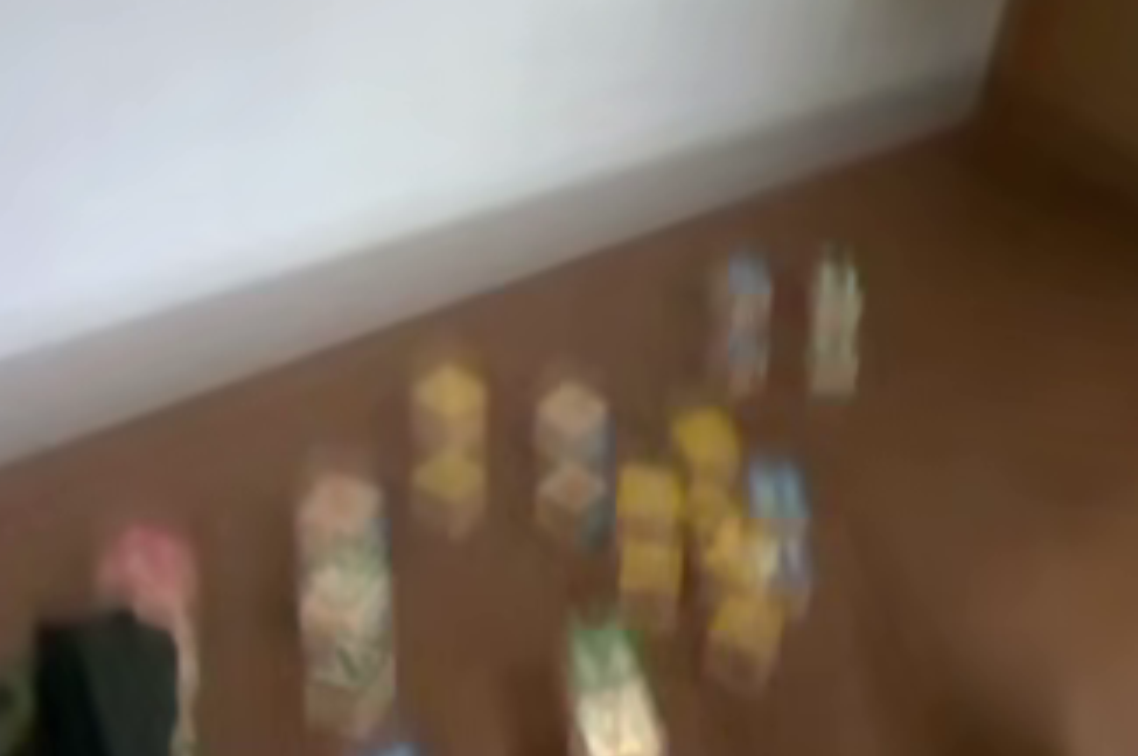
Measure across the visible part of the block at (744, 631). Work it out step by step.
Physical span ≈ 4.5 cm
Opposite edges: (736, 686), (751, 593)
Span in the image = √((751 − 736)² + (686 − 593)²) = 94 px
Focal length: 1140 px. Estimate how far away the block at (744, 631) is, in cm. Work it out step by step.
Distance = focal length × physical span ÷ span in the image = 1140 × 4.5 ÷ 94 = 54.6 cm
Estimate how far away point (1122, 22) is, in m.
1.049
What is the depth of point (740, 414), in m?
0.699
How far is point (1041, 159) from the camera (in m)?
1.049
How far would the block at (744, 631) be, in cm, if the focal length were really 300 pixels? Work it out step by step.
Distance = focal length × physical span ÷ span in the image = 300 × 4.5 ÷ 94 = 14.4 cm
